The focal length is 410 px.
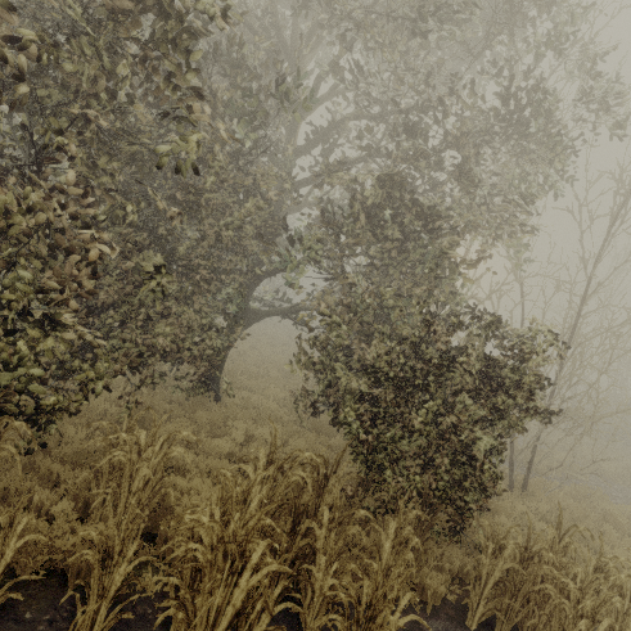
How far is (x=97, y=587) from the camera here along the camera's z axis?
398 centimetres

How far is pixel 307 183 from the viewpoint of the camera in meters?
11.6

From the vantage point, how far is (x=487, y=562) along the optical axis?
5.58 m

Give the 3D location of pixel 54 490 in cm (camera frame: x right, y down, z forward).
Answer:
(-338, 229, 573)

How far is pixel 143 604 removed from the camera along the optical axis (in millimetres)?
4736

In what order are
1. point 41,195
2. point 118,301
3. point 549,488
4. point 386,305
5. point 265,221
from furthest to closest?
1. point 549,488
2. point 265,221
3. point 386,305
4. point 118,301
5. point 41,195

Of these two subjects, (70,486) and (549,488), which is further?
(549,488)

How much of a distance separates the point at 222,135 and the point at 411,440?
15.7ft

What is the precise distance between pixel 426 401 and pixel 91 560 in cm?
474

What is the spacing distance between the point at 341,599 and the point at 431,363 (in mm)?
3287

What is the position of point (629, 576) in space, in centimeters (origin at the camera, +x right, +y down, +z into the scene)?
(368, 305, 454)

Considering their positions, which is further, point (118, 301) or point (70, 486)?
point (118, 301)

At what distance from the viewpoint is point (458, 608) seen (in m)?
5.99

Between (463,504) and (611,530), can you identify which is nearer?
(463,504)

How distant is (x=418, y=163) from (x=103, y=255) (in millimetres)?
6396

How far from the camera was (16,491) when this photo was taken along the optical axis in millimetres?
5920

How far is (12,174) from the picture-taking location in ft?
17.2

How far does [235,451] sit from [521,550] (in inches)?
221

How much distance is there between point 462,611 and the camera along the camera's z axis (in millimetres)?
5967

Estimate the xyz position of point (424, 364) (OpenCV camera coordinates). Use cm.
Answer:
(174, 76, 633)

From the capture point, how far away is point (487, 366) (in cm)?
625

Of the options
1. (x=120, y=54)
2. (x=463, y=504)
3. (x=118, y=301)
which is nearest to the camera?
(x=120, y=54)

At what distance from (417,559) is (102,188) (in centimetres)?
672
